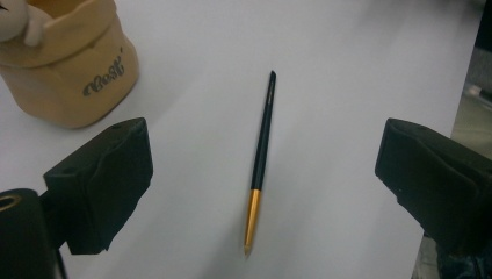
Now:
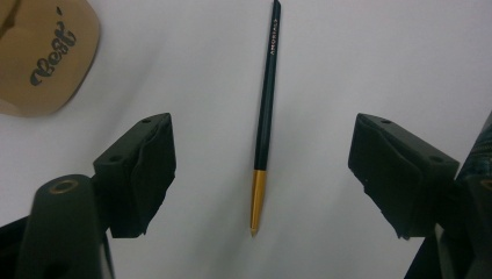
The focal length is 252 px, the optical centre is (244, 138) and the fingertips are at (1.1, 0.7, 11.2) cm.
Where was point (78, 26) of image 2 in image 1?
[128, 64]
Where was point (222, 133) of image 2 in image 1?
[224, 158]
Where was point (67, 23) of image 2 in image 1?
[123, 60]
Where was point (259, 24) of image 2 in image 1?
[259, 85]
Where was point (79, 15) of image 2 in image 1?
[131, 59]
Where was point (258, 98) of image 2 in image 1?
[256, 134]
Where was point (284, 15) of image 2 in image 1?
[279, 81]
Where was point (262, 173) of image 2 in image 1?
[258, 193]
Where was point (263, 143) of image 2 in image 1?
[261, 166]
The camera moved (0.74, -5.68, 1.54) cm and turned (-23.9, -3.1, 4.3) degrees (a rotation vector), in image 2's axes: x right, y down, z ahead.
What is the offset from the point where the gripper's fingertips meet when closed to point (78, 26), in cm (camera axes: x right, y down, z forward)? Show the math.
In image 1: (128, 64)
Lens distortion: small
Without the rotation = (128, 64) rotated by (23.9, 3.1, -4.3) degrees = (108, -59)
Parallax in y = -59 - 26 = -85 px
Pixels from centre = -59 - 138 = -197 px
Depth = (focal length × move down - pixels from centre × move ahead) / parallax = (252 × (-5.68) - (-197) × 1.54) / (-85) = (-1431.36 - (-303.38)) / (-85) = -1127.98 / (-85) = 13.3 cm
Right of the camera ≈ -8.9 cm
Down from the camera ≈ -6.0 cm
Offset = (right, down, depth) - fingertips = (-8.9, -6.0, 13.3) - (1.1, 0.7, 11.2) = (-10.0, -6.7, 2.1) cm
Is that point where the fingertips would close? no
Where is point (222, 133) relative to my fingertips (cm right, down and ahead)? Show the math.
In image 1: (224, 158)
Lens distortion: small
Without the rotation = (224, 158) rotated by (23.9, 3.1, -4.3) degrees = (235, 51)
Parallax in y = 51 - 133 = -82 px
Pixels from centre = 51 - 138 = -87 px
Depth = (focal length × move down - pixels from centre × move ahead) / parallax = (252 × (-5.68) - (-87) × 1.54) / (-82) = (-1431.36 - (-133.98)) / (-82) = -1297.38 / (-82) = 15.8 cm
Right of the camera = (x - centre x) × depth / focal length = (222 - 244) × 15.8 / 252 = -1.4 cm
Down from the camera = (y - centre y) × depth / focal length = (133 - 138) × 15.8 / 252 = -0.3 cm
Offset = (right, down, depth) - fingertips = (-1.4, -0.3, 15.8) - (1.1, 0.7, 11.2) = (-2.5, -1.0, 4.6) cm
Is that point where the fingertips would close? no
